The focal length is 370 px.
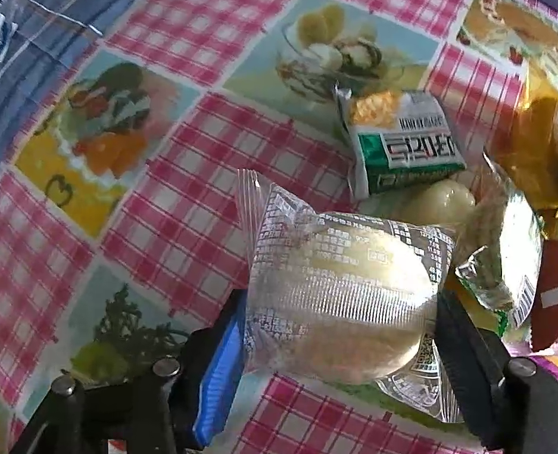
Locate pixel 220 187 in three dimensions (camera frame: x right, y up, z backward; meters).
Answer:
(-0.033, 0.022, -0.205)

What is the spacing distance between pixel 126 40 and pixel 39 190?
13.5cm

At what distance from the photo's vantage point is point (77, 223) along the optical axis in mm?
206

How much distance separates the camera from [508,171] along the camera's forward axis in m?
0.162

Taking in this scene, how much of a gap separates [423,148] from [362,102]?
4.0 centimetres

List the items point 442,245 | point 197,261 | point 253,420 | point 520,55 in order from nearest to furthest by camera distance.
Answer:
1. point 442,245
2. point 253,420
3. point 197,261
4. point 520,55

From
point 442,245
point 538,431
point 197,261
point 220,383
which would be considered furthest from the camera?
point 197,261

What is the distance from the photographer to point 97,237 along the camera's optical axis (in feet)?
0.663

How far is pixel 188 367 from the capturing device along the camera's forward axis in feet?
0.269

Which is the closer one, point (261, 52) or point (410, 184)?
point (410, 184)

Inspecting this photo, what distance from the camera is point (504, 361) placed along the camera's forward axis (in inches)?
2.76

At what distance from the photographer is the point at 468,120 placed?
20.7 cm

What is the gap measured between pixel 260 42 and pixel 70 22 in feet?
0.667

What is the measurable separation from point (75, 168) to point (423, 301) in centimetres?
22.3

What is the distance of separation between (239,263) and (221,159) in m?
0.062

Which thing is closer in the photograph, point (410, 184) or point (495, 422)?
point (495, 422)

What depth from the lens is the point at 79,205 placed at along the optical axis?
0.686ft

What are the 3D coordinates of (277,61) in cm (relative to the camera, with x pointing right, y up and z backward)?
(-0.4, 11.2, -23.0)

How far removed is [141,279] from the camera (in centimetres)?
19.3

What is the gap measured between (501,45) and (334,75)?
145 millimetres

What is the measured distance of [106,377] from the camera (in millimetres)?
177

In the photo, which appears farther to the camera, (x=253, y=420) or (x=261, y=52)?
(x=261, y=52)

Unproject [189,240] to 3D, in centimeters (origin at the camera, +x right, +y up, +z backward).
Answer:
(-4.9, -0.8, -19.7)
